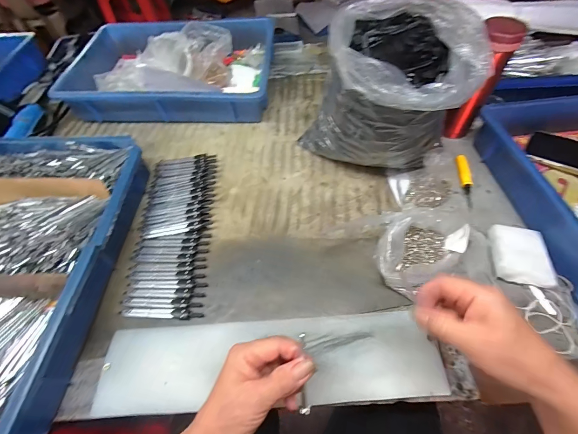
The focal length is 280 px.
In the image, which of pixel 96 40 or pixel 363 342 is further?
pixel 96 40

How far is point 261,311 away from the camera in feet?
1.245

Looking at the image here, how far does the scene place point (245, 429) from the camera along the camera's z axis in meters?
0.221

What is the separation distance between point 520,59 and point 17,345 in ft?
3.012

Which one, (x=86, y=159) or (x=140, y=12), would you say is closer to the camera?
(x=86, y=159)

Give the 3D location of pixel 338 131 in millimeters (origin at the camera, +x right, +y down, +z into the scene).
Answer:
(77, -133, 437)

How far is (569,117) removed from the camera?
538 millimetres

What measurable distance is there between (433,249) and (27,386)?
493 mm

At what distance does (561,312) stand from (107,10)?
79.24 inches

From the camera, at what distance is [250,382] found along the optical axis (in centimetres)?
23.5

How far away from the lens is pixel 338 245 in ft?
1.414

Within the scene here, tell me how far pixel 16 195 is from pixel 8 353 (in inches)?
9.30

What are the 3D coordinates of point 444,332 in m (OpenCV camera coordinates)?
(0.128, 0.095, 0.235)

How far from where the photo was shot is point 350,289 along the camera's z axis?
395mm

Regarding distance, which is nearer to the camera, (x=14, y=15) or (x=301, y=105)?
(x=301, y=105)

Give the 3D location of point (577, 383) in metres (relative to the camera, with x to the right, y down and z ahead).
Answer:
(0.201, 0.116, 0.199)

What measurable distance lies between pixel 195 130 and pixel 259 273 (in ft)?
1.152

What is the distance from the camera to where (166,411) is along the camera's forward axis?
315 millimetres

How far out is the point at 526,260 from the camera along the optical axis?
37.6 centimetres

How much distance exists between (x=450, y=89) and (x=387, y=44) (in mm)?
102

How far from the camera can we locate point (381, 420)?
1.201ft

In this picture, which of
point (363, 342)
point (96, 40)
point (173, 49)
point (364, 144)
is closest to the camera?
point (363, 342)

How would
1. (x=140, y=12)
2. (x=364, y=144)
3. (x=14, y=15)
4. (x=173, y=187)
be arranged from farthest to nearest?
(x=140, y=12) → (x=14, y=15) → (x=173, y=187) → (x=364, y=144)
